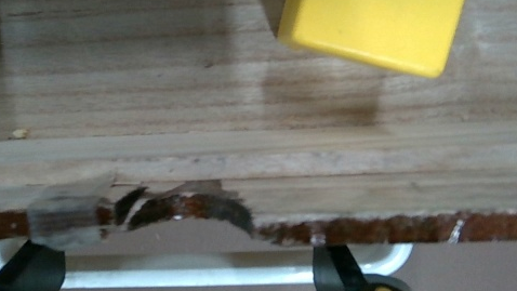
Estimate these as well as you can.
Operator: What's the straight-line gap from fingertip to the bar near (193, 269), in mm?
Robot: 25 mm
